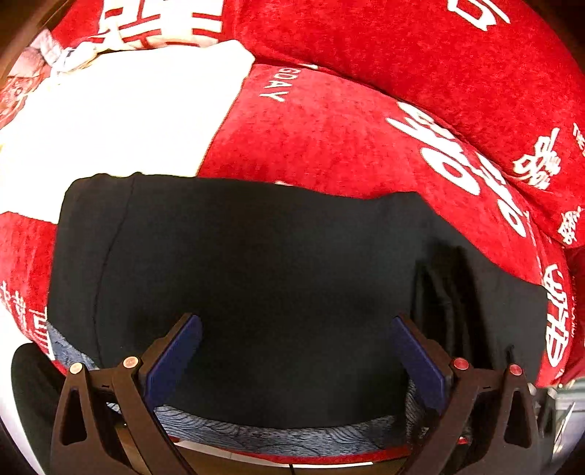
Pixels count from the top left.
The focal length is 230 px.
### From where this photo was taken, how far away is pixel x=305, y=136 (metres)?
Roughly 0.205 metres.

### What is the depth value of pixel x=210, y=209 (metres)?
Roughly 0.135 metres from the viewpoint.

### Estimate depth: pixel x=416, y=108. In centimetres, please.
I'd estimate 30.4 centimetres.

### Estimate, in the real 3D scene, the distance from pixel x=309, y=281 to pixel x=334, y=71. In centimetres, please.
Approximately 35.6 centimetres.

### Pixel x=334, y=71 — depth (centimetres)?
I'd estimate 28.8 centimetres.

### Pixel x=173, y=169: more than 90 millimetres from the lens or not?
Yes

